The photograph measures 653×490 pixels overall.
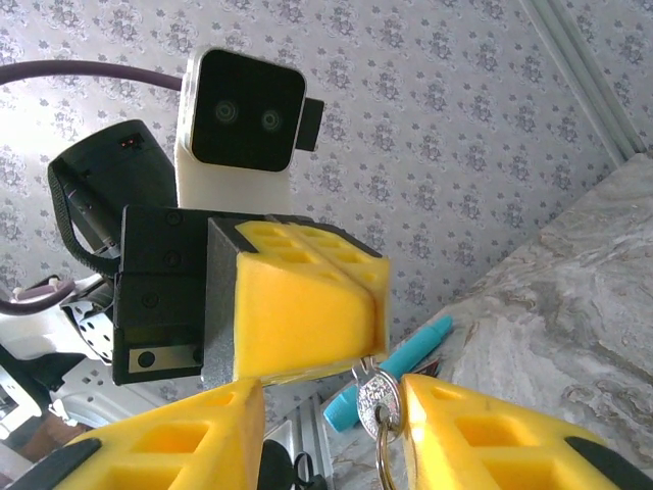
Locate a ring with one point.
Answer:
(384, 454)

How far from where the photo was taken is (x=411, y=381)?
0.085 metres

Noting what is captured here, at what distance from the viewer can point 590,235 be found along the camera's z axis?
575 mm

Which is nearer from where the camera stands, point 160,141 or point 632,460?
point 632,460

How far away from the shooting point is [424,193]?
2.323ft

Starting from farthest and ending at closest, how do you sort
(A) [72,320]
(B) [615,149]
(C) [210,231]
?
(B) [615,149]
(A) [72,320]
(C) [210,231]

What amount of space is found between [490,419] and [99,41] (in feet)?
2.467

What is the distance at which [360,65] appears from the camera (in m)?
0.669

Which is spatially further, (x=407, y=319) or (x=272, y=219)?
(x=407, y=319)

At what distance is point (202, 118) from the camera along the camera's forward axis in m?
0.148

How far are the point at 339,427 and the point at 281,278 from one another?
0.517m

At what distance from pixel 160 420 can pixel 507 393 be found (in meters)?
0.446

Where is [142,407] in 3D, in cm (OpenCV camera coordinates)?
(-19.2, 16.8, 40.9)

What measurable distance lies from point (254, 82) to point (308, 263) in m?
0.082

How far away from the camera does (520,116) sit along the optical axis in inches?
28.02

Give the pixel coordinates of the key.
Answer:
[374, 394]

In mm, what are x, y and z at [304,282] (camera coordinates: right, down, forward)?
(-6, 9, 97)

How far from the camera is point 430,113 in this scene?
2.271ft

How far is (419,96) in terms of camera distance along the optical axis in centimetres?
68.7
